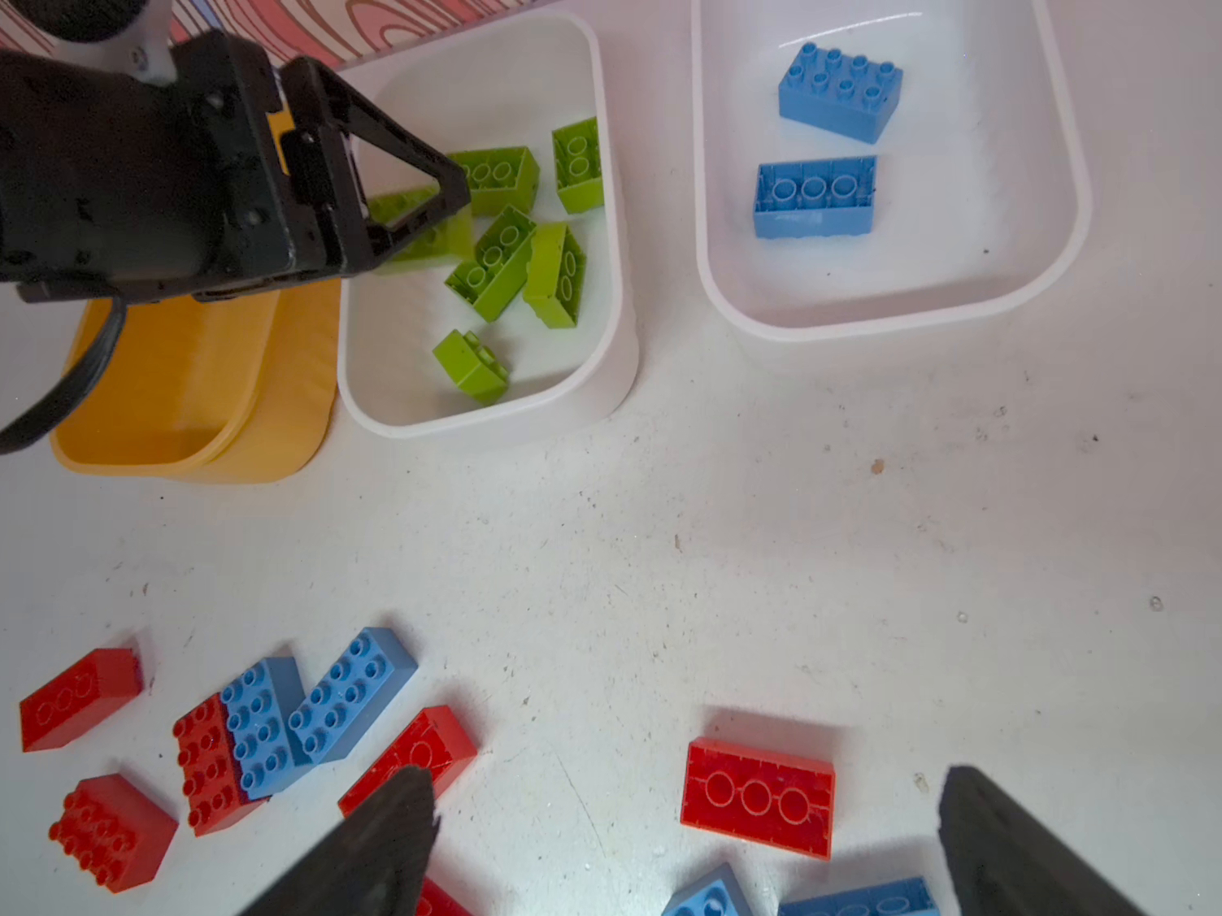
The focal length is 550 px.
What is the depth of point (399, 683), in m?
0.307
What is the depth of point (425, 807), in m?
0.090
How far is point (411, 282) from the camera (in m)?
0.356
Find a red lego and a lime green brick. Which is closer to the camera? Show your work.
Red lego: at (784, 790), depth ~ 23.4 cm
Lime green brick: at (557, 272), depth ~ 31.5 cm
Comparison: 23.4 < 31.5
Answer: red lego
